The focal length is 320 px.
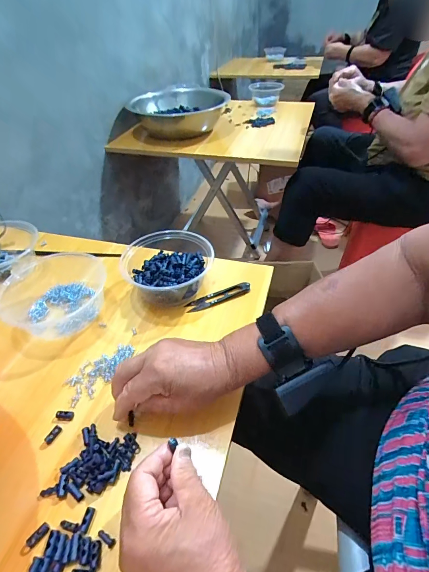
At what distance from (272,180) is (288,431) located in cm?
126.5

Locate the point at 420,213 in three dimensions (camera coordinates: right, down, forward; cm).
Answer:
(58.7, -20.6, 90.5)

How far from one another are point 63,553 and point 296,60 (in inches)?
85.02

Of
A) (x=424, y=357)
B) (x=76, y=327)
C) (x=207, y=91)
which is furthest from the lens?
(x=207, y=91)

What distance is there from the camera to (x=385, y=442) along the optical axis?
0.310m

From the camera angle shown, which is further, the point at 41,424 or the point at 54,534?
the point at 41,424

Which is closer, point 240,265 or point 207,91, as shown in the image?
point 240,265

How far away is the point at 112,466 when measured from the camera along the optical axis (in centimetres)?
31.0

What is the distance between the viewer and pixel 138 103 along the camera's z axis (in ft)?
3.227

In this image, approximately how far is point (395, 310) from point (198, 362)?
0.192 meters

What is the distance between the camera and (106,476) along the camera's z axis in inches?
11.86

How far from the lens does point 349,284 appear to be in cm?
30.8

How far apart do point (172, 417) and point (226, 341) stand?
96 millimetres

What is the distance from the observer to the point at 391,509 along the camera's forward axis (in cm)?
25.6

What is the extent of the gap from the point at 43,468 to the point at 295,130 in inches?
44.31

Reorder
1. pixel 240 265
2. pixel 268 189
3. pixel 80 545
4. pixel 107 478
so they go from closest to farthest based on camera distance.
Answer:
pixel 80 545 < pixel 107 478 < pixel 240 265 < pixel 268 189

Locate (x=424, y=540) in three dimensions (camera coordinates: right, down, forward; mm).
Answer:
(139, 168, 211)

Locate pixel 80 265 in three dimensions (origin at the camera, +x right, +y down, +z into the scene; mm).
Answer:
(-226, -35, 537)

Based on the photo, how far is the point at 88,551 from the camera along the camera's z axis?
0.873ft

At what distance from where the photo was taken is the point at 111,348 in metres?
0.420

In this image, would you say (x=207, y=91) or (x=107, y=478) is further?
(x=207, y=91)

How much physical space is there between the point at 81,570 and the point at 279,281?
774 mm

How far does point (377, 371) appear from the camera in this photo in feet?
1.235
